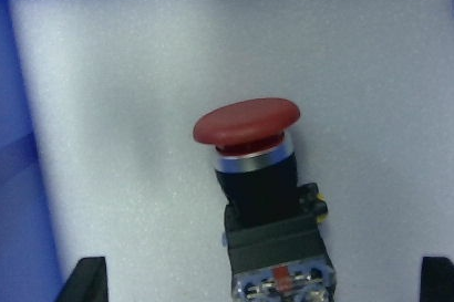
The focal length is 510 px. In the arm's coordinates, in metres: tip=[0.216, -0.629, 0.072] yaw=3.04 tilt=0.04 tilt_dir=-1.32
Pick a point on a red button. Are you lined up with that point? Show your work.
Red button: at (244, 127)
Going straight down, the gripper lands at: (266, 246)
Offset right in the picture ≈ -0.006 m
Offset up in the picture ≈ 0.043 m
Picture right, in the arm's axes = (cos(yaw), sin(yaw)) = (cos(3.04), sin(3.04)) = (-0.995, 0.101)
Picture up, in the arm's axes = (-sin(yaw), cos(yaw)) = (-0.101, -0.995)
Move = offset right × picture right + offset up × picture up = -0.006 × (-0.995, 0.101) + 0.043 × (-0.101, -0.995) = (0.002, -0.043) m
Target = tip + move = (0.216, -0.629) + (0.002, -0.043) = (0.218, -0.672) m
Distance to move = √(0.002² + (-0.043)²) = 0.043 m
Lined up (within 0.02 m)? 0.043 ≥ 0.02, so no
